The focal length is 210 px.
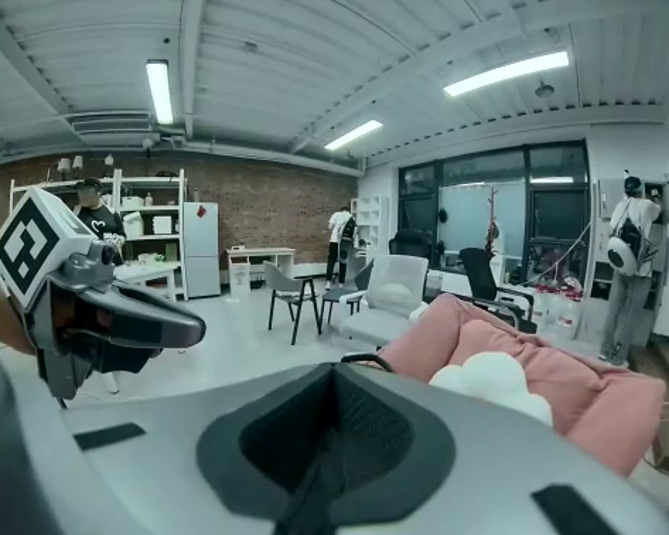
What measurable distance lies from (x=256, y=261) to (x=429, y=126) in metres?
3.978

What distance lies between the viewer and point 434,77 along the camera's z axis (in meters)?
1.805

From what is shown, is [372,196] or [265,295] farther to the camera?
[372,196]

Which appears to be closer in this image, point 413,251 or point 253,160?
point 413,251

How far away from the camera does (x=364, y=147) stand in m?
4.221

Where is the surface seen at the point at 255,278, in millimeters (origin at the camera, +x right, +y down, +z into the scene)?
(-1549, 214, 4039)

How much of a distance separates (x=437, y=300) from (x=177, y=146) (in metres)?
4.231

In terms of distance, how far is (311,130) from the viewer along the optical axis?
323.7 cm

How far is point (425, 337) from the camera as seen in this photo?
0.599 metres

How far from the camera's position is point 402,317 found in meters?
1.569

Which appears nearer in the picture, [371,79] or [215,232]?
[371,79]

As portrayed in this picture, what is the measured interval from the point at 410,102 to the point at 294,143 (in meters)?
2.283

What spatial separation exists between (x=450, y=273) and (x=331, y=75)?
3653 millimetres

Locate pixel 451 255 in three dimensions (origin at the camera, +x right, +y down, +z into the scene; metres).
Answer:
(2.273, -0.222, 3.831)

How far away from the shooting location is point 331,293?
2290 millimetres

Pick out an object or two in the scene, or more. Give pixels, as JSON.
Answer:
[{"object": "dark strap", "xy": [313, 501]}]

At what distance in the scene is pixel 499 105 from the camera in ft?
6.679

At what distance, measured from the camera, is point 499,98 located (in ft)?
6.187
